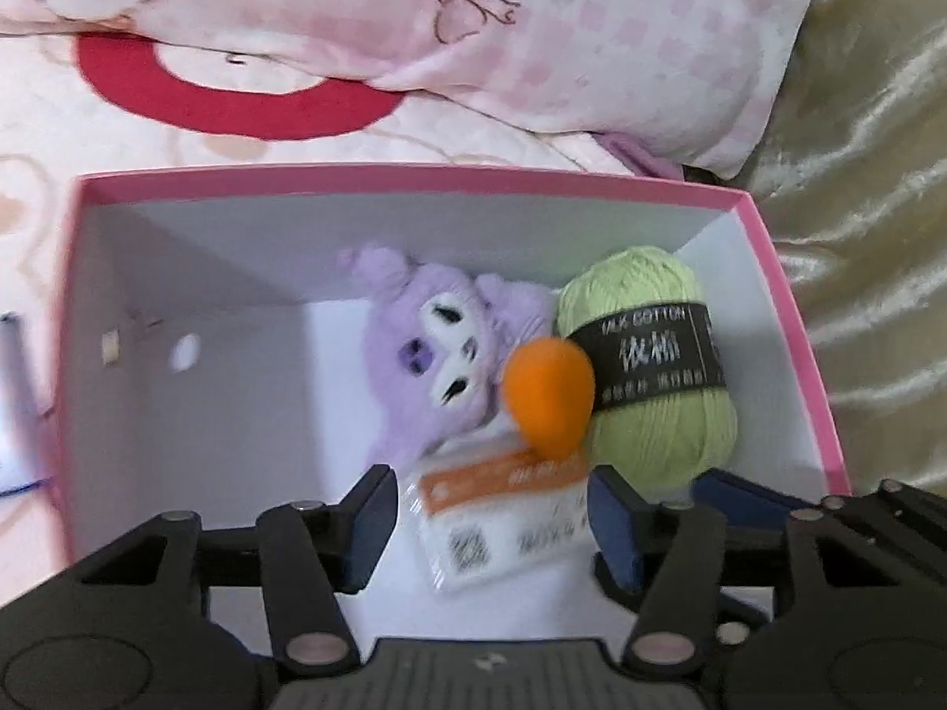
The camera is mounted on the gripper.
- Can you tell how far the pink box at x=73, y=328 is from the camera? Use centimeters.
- 14.6 cm
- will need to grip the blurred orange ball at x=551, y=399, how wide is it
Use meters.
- 0.039 m
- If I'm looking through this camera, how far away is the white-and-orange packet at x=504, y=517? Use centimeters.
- 23.7 cm
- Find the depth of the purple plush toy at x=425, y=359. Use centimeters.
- 24.5 cm
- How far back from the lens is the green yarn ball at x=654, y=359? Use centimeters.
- 24.9 cm
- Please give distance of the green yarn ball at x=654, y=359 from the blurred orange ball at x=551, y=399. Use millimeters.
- 49 mm
